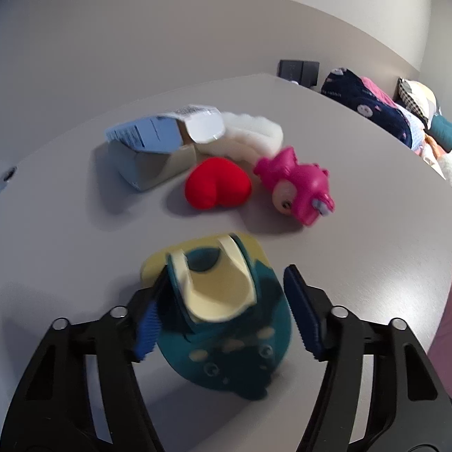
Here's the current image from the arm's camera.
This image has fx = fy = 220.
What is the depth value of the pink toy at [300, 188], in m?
0.127 meters
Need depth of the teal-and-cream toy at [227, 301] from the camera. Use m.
0.084 meters
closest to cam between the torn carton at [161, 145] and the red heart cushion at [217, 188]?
The torn carton
